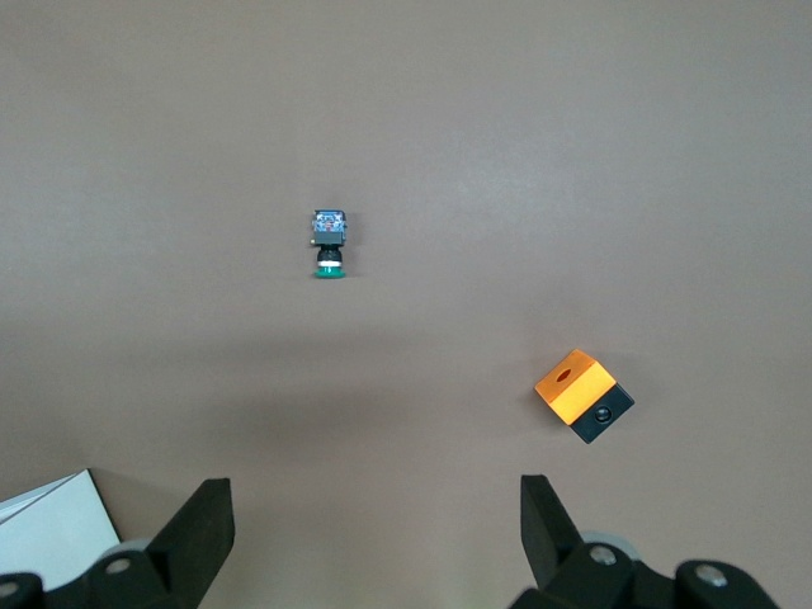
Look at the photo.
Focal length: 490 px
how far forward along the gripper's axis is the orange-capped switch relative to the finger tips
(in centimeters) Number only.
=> 37
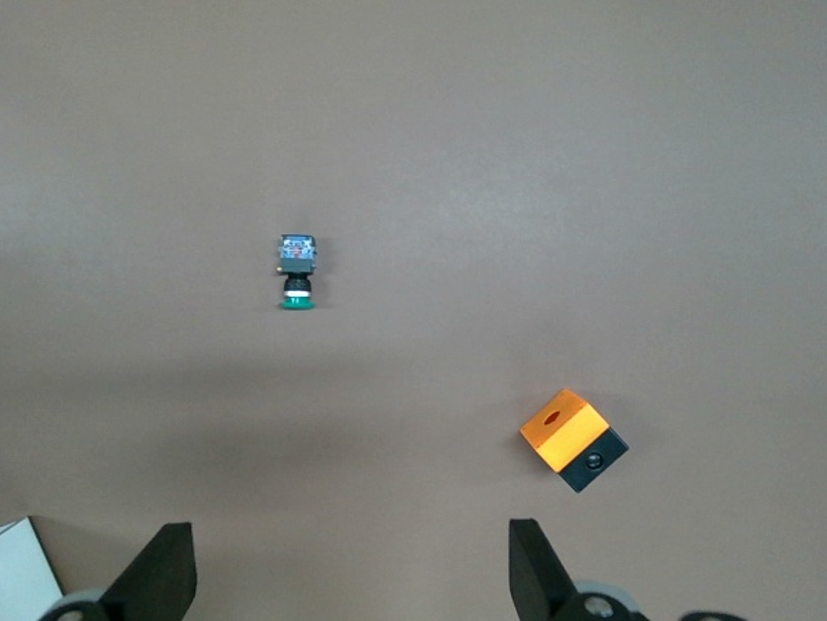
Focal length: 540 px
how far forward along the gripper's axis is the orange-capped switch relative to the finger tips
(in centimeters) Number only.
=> 37
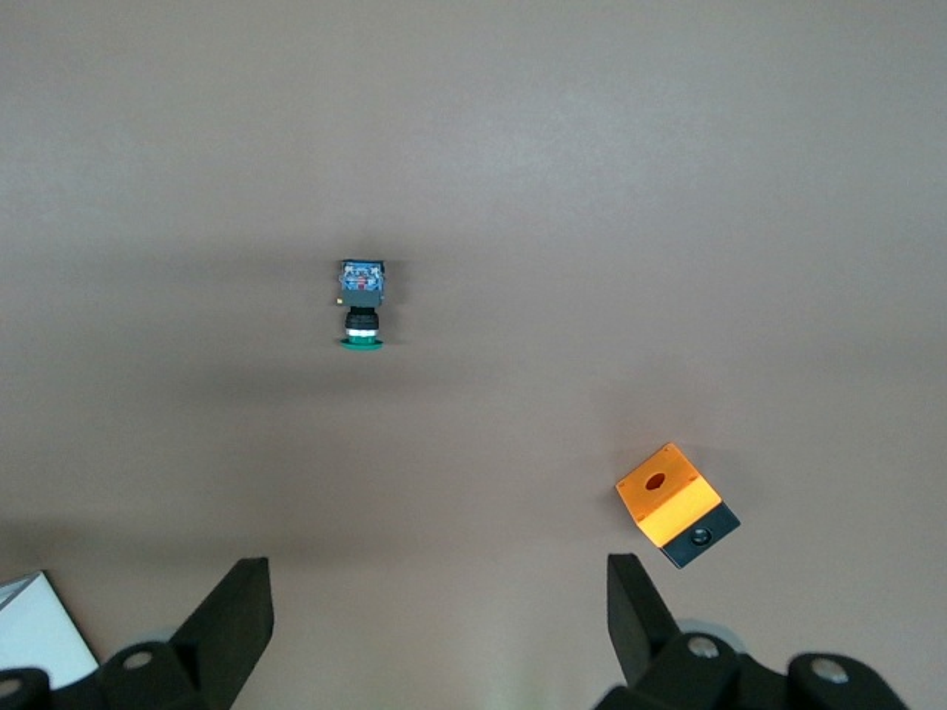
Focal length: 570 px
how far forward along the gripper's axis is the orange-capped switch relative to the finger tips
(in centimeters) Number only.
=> 33
